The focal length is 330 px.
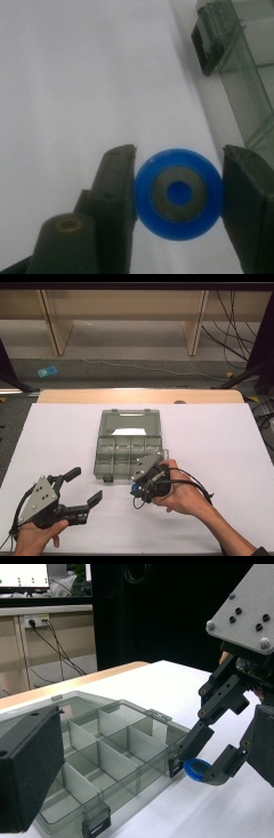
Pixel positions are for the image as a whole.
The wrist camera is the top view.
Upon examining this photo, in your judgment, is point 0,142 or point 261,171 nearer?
point 261,171

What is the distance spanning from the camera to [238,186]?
8.1 cm

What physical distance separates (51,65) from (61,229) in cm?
13.5

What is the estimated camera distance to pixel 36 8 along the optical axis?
196mm

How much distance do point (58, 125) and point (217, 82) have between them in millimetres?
91

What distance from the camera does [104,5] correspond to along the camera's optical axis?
0.20 m

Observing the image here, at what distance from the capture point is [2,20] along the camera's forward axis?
0.19 meters

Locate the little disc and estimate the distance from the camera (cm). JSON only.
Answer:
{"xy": [176, 193], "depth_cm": 8.6}

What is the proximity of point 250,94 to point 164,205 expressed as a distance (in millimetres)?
82

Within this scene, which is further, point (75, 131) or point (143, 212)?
point (75, 131)

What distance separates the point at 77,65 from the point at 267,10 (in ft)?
0.40

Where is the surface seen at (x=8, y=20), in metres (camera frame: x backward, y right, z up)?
(-0.192, -0.073, 0.067)

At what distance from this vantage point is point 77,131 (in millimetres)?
170

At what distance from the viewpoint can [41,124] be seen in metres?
0.17

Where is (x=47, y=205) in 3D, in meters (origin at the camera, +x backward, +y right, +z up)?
(-0.155, -0.042, -0.033)

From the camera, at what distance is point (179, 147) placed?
0.557 ft

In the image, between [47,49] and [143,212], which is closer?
[143,212]

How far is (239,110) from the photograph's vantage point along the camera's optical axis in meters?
0.17
